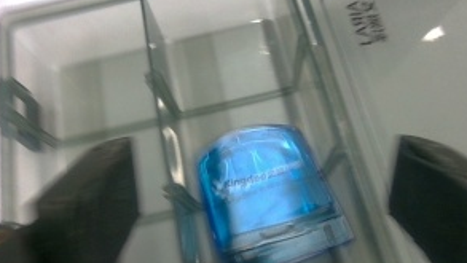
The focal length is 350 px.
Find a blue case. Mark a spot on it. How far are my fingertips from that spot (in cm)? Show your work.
Where the fingertips would meet: pixel (265, 185), depth ≈ 11.2 cm
Blue case: pixel (270, 201), depth ≈ 14.0 cm
Ahead = object depth - fingertip depth = 14.0 - 11.2 = 2.8 cm
Right of the fingertips ≈ 0.4 cm
Down from the fingertips ≈ 0.8 cm
Straight-line distance = √(ahead² + right² + down²) = √(2.8² + 0.4² + 0.8²) = 2.9 cm
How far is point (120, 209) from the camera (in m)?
0.08
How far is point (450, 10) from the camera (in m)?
0.19
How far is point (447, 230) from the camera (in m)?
0.08
